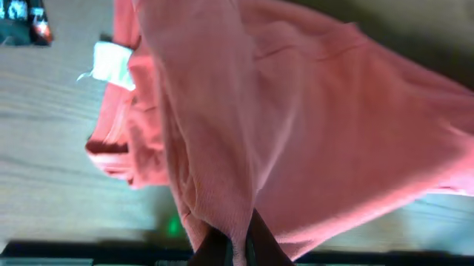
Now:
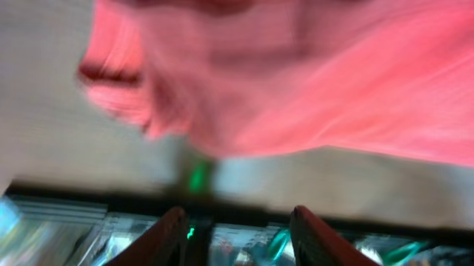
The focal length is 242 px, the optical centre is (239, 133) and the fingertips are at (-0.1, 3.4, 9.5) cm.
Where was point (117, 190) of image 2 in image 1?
[104, 239]
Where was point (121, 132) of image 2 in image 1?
[112, 186]
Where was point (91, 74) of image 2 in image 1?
[94, 149]
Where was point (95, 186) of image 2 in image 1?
[86, 237]
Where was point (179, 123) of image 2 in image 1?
[155, 176]
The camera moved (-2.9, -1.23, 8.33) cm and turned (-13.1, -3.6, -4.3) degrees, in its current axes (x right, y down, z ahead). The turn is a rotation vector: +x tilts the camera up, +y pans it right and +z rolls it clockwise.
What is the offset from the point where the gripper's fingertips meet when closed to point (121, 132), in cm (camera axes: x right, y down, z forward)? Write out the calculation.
Same point in image 1: (112, 186)
Lens distortion: small, but the point shifts too little to triangulate reliably
Depth by eye ≈ 20.6 cm
Right of the camera = (x − centre x) × depth ÷ focal length = (121 − 239) × 20.6 ÷ 242 = -10.0 cm
Down from the camera = (y − centre y) × depth ÷ focal length = (132 − 133) × 20.6 ÷ 242 = -0.1 cm
Offset = (right, down, depth) − fingertips = (-10.0, -0.1, 20.6) − (-0.1, 3.4, 9.5) = (-9.9, -3.5, 11.1) cm
Between the fingers? no
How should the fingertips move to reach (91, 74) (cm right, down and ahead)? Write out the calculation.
Same point in image 1: (94, 149)
Lens distortion: small
Corrected for the turn = (94, 149) rotated by (13.1, 3.6, 4.3) degrees = (113, 83)
Parallax in x = 113 − 91 = 22 px
Pixels from centre = 113 − 239 = -126 px
Depth = (focal length × move right − pixels from centre × move ahead) ÷ parallax = (242 × (-2.9) − (-126) × 8.33) ÷ 22 = (-701.8 − (-1049.58)) ÷ 22 = 347.78 ÷ 22 = 15.8 cm
Right of the camera = (x − centre x) × depth ÷ focal length = (91 − 239) × 15.8 ÷ 242 = -9.7 cm
Down from the camera = (y − centre y) × depth ÷ focal length = (74 − 133) × 15.8 ÷ 242 = -3.9 cm
Offset = (right, down, depth) − fingertips = (-9.7, -3.9, 15.8) − (-0.1, 3.4, 9.5) = (-9.6, -7.3, 6.3) cm
Between the fingers? no
